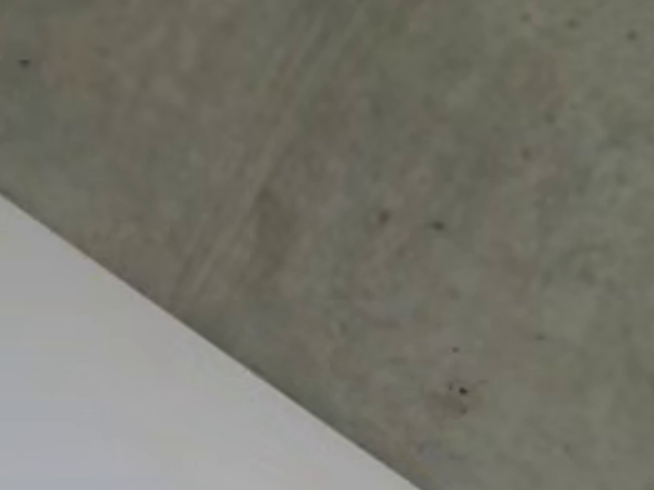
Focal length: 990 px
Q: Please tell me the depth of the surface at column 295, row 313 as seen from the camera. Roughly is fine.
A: About 73 centimetres.
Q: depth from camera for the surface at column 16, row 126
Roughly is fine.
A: It's roughly 79 centimetres from the lens.
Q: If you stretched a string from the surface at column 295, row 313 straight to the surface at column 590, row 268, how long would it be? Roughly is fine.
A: 22 centimetres
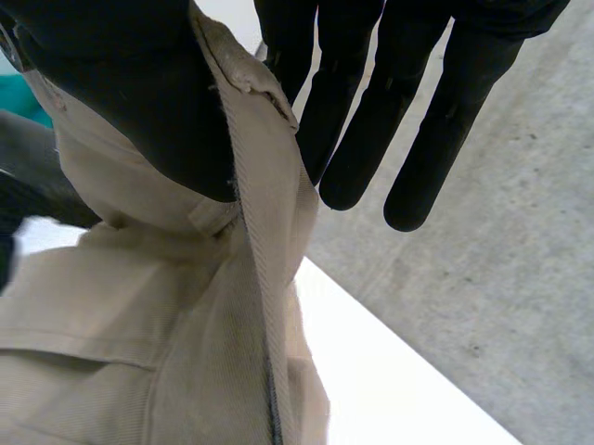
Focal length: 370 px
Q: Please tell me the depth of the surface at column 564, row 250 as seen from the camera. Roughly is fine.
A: About 57 centimetres.
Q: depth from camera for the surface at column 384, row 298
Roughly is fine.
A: It's roughly 72 centimetres from the lens.
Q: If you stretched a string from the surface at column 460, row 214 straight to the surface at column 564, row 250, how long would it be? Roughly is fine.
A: 16 centimetres
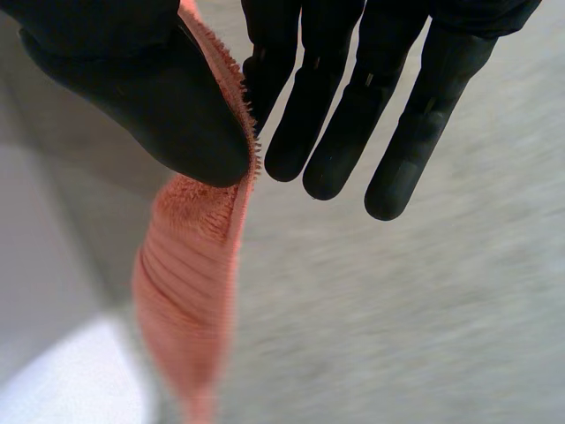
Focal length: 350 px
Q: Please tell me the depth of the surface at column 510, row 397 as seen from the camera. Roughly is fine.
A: About 61 centimetres.
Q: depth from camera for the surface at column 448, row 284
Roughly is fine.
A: It's roughly 59 centimetres from the lens.
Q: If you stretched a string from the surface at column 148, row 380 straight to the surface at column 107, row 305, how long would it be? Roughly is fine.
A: 14 centimetres
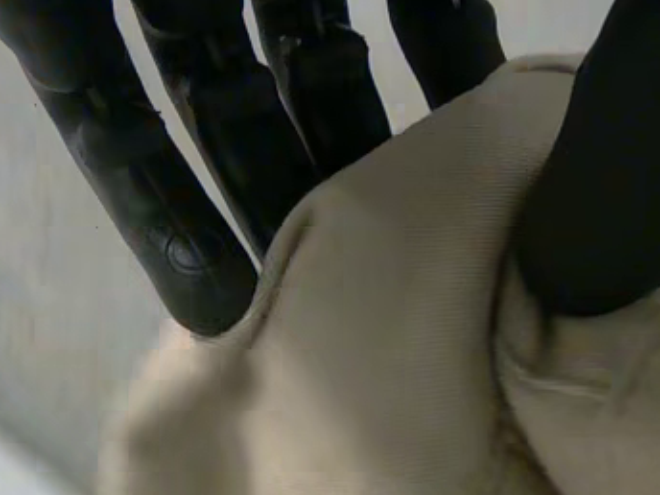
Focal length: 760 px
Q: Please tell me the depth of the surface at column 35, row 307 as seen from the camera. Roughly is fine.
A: About 55 centimetres.
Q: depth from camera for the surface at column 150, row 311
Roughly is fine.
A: It's roughly 54 centimetres from the lens.
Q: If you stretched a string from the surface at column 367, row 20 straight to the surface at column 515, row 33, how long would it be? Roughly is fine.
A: 10 centimetres
